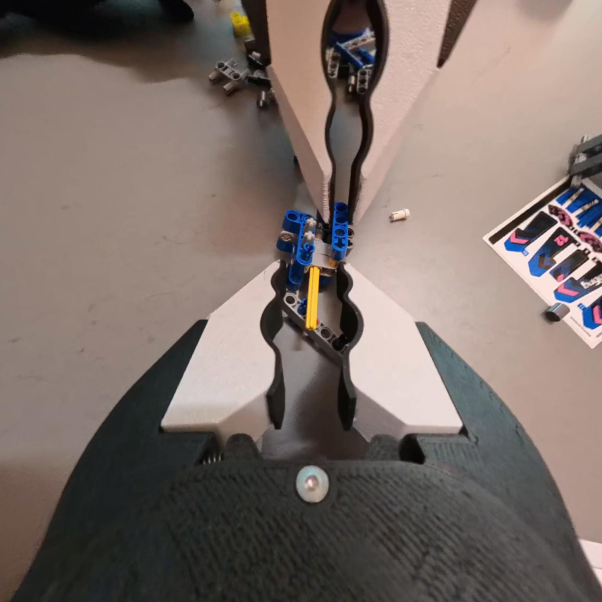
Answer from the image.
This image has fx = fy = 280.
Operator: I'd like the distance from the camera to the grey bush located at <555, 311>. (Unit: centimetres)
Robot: 14.1
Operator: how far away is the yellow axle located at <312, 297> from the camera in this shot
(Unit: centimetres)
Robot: 12.6
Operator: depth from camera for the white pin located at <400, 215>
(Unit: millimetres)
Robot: 162
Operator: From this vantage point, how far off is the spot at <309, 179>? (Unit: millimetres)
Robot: 122
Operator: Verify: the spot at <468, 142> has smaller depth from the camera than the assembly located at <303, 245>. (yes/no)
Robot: No
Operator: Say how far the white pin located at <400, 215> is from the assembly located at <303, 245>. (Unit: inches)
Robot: 2.9
